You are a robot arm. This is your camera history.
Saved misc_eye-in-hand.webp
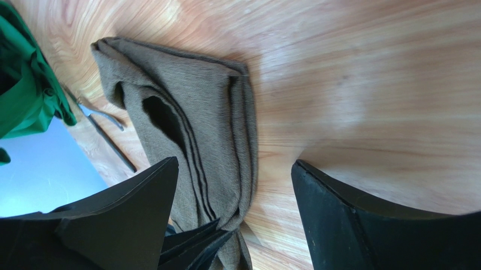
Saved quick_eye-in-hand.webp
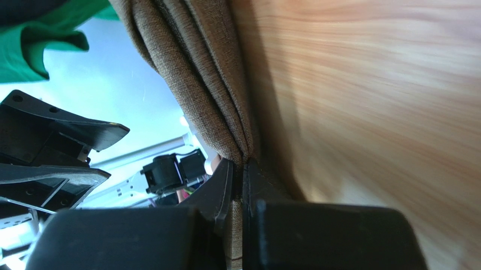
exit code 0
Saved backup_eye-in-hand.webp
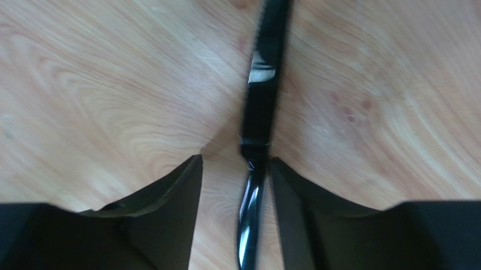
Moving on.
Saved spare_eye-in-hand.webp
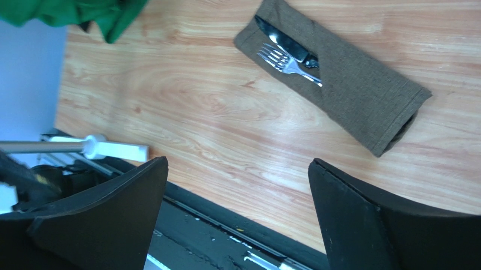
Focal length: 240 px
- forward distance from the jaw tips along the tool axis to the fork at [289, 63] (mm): 203
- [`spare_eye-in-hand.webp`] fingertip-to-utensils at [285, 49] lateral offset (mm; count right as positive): +66
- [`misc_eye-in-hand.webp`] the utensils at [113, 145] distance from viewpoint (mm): 428
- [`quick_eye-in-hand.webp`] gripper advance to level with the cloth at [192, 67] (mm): 27
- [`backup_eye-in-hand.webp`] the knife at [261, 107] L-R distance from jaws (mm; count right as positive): +14
